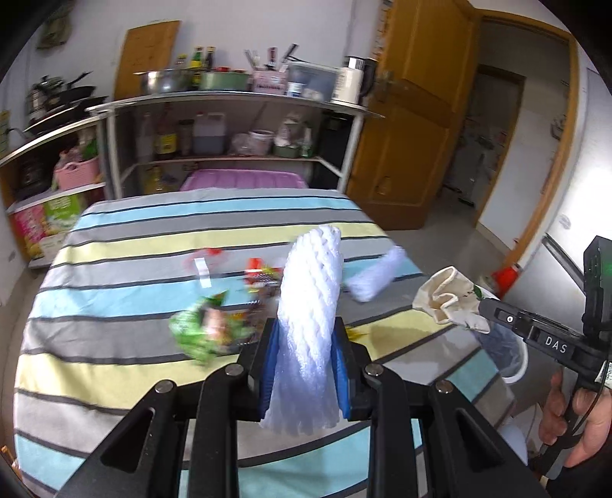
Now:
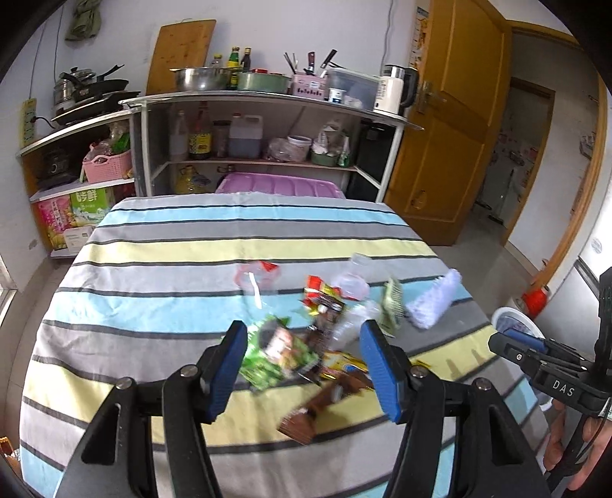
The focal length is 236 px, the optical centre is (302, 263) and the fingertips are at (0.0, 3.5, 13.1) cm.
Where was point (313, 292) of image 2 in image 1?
[251, 272]
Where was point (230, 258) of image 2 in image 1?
[185, 249]
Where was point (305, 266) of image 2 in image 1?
[252, 251]
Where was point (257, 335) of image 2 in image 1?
[197, 315]
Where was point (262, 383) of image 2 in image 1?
[202, 358]
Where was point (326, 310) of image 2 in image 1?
[263, 286]
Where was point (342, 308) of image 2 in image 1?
[278, 285]
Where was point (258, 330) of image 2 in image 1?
[197, 310]
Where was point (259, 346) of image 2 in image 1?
[199, 324]
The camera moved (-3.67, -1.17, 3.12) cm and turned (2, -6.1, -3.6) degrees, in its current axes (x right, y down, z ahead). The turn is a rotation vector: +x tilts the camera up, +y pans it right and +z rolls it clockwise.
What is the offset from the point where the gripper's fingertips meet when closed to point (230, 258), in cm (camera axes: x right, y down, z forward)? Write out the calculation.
Same point in image 1: (185, 249)
Lens distortion: too large to triangulate
Depth by eye: about 28.2 cm
Right of the camera: about -8.9 cm
Down from the camera: about -0.6 cm
Offset = (right, down, depth) - fingertips = (-8.9, -0.6, 28.2) - (0.0, 3.5, 13.1) = (-8.9, -4.1, 15.1) cm
If I closed now, would that point be between the fingertips? no
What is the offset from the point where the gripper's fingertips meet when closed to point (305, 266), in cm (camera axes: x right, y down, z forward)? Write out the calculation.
Same point in image 1: (252, 251)
Lens distortion: small
Corrected for the turn = (252, 251) rotated by (-2, 6.1, 3.6) degrees = (278, 257)
Parallax in x = 278 - 305 = -27 px
Pixels from centre = 278 - 302 = -24 px
Depth = (focal length * move right - pixels from centre * move ahead) / parallax = (236 * (-3.67) - (-24) * 3.12) / (-27) = (-866.12 - (-74.88)) / (-27) = -791.24 / (-27) = 29.3 cm
Right of the camera = (x - centre x) * depth / focal length = (305 - 302) * 29.3 / 236 = 0.4 cm
Down from the camera = (y - centre y) * depth / focal length = (266 - 263) * 29.3 / 236 = 0.4 cm
Offset = (right, down, depth) - fingertips = (0.4, 0.4, 29.3) - (0.0, 3.5, 13.1) = (0.4, -3.1, 16.2) cm
If I closed now, would that point be between the fingertips? no
